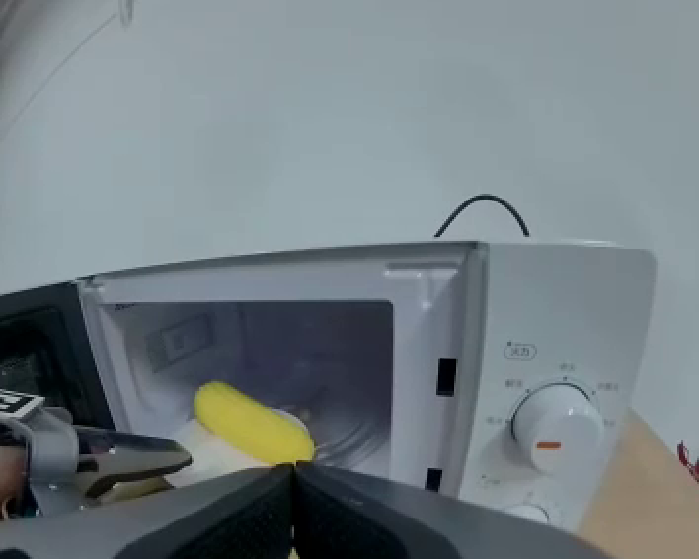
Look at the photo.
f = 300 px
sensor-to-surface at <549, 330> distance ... 114 mm.
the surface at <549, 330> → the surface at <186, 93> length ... 727 mm.
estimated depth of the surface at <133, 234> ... 535 mm.
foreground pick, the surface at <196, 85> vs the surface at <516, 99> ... The surface at <516, 99>.
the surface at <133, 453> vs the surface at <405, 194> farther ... The surface at <405, 194>.
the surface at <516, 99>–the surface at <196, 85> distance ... 610 mm.
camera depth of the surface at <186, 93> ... 530 mm.
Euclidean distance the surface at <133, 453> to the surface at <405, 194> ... 475 mm.
